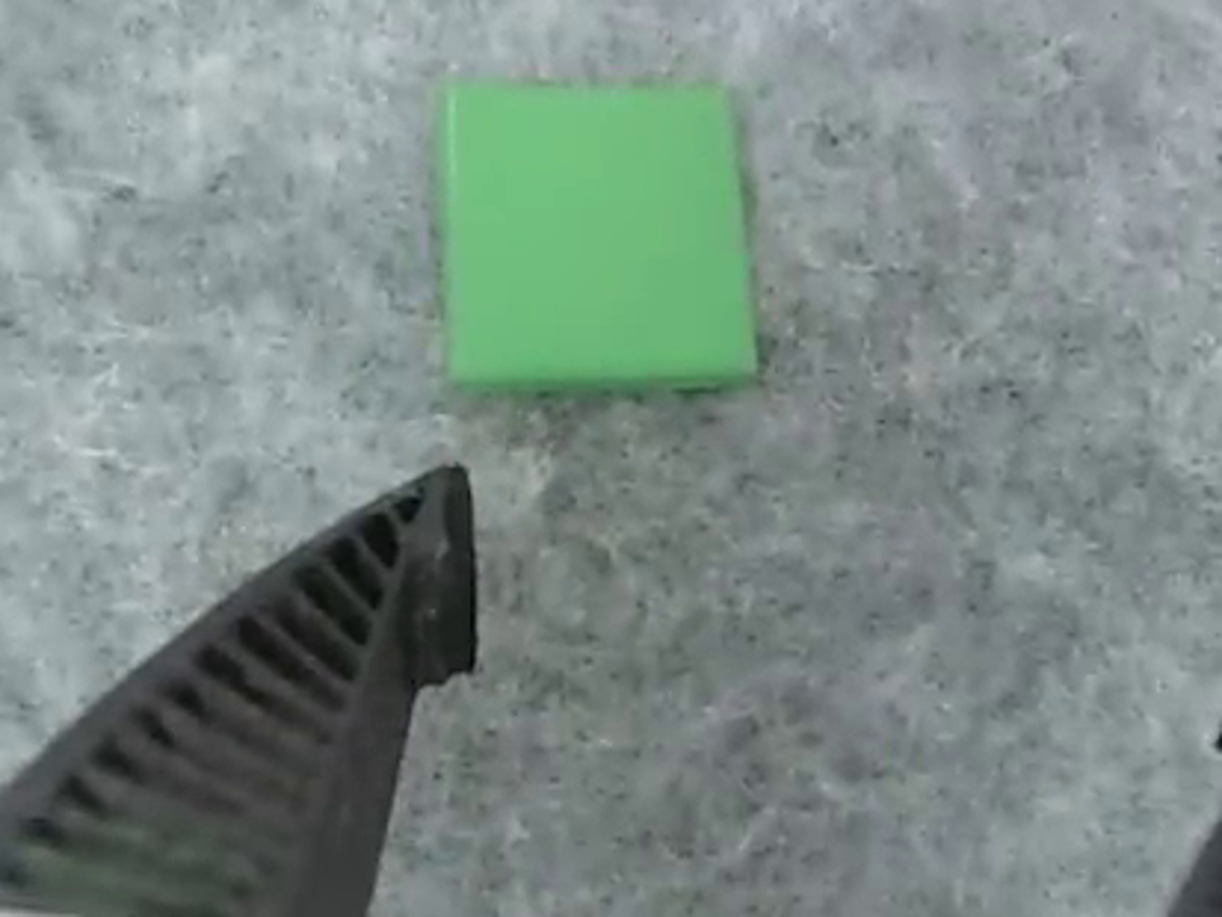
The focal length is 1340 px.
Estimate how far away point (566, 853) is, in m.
0.148
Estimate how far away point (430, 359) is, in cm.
15.9
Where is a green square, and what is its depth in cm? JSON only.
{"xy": [596, 235], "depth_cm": 15.8}
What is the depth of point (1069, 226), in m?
0.179
